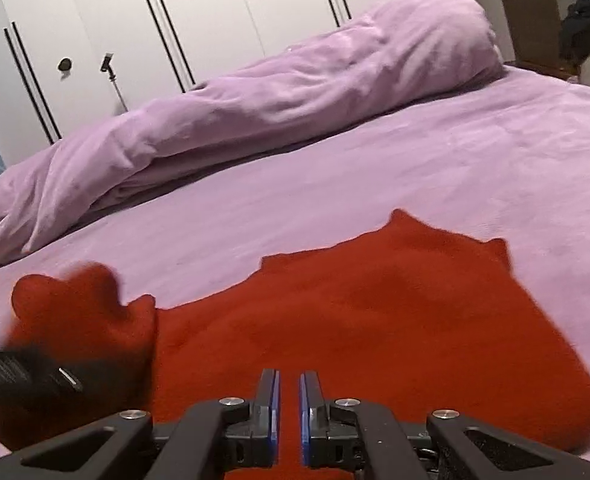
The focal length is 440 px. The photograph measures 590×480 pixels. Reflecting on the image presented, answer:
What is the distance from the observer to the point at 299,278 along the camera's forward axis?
13.65 inches

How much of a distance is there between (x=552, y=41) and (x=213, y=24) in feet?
7.043

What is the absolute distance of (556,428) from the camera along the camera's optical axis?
0.150 meters

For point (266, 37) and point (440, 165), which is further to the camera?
point (266, 37)

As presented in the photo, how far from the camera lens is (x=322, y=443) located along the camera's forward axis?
90 millimetres

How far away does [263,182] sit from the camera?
63.8 centimetres

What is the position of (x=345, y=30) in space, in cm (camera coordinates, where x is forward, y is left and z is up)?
(86.2, -10.5, 43.9)

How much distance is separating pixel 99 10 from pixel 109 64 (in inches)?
11.88

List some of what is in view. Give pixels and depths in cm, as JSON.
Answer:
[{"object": "rolled duvet", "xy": [221, 107], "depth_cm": 75.1}, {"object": "purple bed cover", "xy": [584, 180], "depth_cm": 33.3}, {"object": "red knitted garment", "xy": [371, 324], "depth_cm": 26.3}]

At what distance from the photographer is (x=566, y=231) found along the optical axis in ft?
0.942

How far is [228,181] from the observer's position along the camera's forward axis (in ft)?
2.317

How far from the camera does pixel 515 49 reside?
2.753 meters

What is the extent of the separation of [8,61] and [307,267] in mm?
2337

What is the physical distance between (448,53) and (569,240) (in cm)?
54.3

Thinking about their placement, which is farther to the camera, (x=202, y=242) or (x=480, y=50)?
(x=480, y=50)

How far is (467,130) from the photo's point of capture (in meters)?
0.538

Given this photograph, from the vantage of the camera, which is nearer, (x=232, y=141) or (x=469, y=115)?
(x=469, y=115)

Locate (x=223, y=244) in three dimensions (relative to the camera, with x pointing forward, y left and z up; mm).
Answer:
(491, 79, -5)
